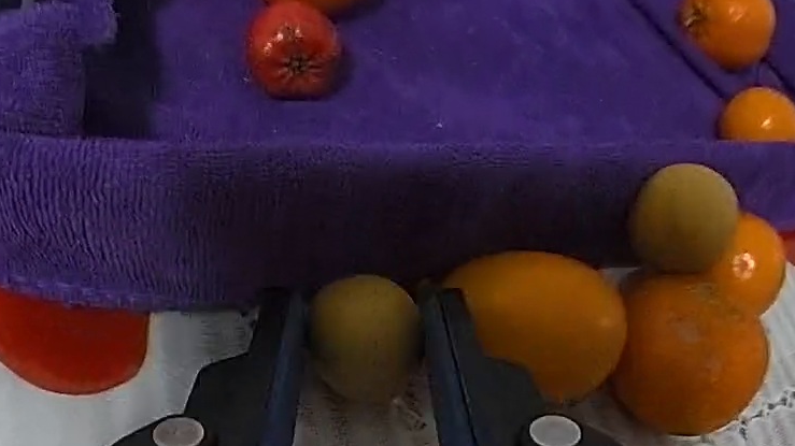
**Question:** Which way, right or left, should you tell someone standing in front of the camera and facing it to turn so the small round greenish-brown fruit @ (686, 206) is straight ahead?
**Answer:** left

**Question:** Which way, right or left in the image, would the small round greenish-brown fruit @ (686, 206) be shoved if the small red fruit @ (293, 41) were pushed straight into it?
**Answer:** right

